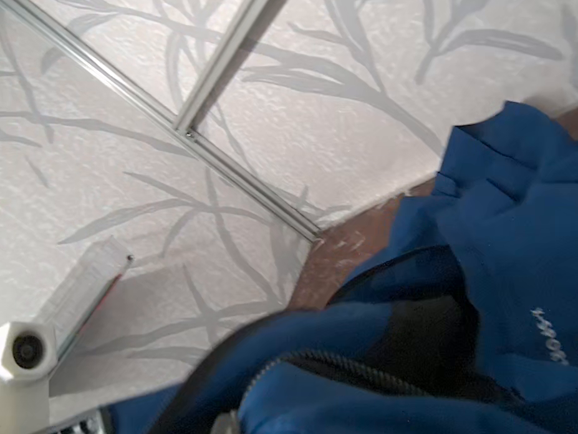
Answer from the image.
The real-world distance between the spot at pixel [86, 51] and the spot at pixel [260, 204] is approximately 0.500m.
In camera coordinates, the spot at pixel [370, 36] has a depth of 0.613m.
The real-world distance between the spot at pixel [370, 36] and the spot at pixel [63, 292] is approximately 0.648m.
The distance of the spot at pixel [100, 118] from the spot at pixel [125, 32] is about 0.179m.
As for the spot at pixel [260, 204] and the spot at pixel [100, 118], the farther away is the spot at pixel [260, 204].
